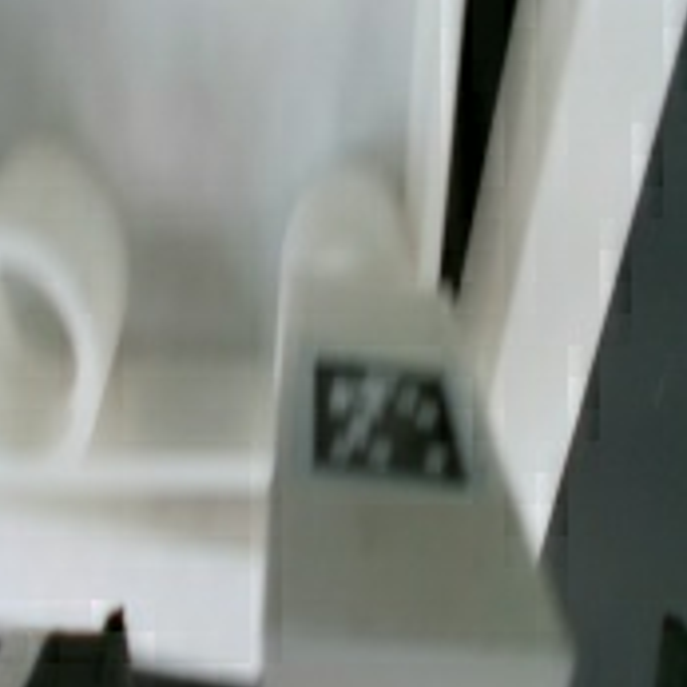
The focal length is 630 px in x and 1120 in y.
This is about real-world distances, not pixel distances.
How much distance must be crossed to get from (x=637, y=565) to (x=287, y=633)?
16.7cm

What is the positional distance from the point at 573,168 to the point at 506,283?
20 millimetres

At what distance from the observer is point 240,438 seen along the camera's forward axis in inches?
5.71

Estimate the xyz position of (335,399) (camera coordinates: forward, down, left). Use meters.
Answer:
(0.089, 0.004, 0.001)

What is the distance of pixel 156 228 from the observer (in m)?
0.149

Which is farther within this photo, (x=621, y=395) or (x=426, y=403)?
(x=621, y=395)

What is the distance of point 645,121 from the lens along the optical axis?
0.401 ft

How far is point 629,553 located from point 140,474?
0.145 meters

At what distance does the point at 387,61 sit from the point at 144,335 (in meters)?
0.070

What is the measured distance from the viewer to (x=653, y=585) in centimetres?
19.8

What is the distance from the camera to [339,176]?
14.6cm

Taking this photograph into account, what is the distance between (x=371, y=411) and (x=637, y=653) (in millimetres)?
158

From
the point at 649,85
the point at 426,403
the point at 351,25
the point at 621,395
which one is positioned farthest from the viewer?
the point at 621,395

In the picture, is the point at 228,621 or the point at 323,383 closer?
the point at 323,383

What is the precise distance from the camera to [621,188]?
12.6 cm

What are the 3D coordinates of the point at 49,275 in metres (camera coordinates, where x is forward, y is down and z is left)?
(0.122, -0.007, 0.057)

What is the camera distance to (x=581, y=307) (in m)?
0.134

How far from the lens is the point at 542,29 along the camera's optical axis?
0.128m

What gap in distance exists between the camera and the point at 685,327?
17.2 centimetres

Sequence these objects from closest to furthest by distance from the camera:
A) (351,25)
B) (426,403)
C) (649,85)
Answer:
(426,403), (649,85), (351,25)

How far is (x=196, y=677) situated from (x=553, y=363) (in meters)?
0.122

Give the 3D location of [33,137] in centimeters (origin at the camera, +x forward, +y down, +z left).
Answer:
(13.7, -2.5, 6.7)

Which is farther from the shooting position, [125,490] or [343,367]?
[125,490]
